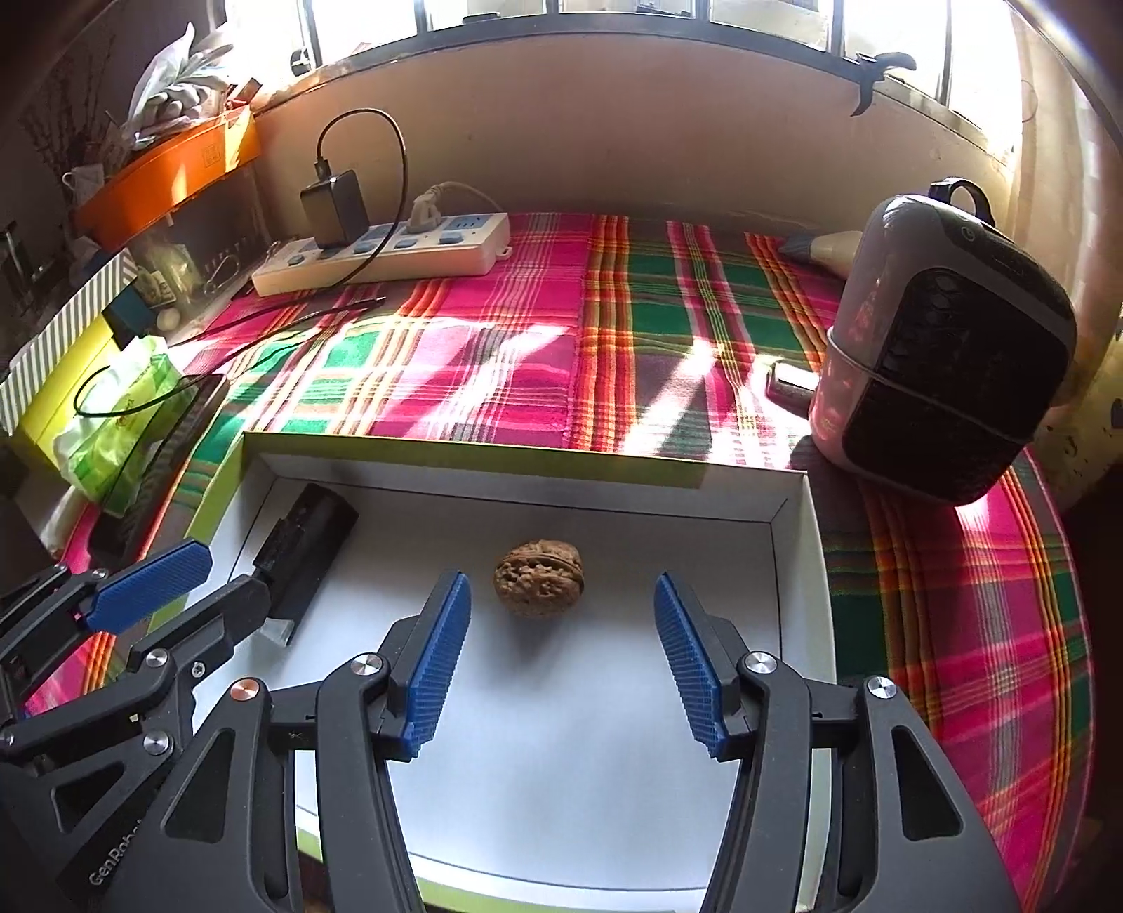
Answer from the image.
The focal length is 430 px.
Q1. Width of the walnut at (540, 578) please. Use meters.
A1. Probably around 0.029 meters.

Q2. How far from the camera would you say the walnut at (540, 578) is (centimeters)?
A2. Estimated at 13.0 centimeters.

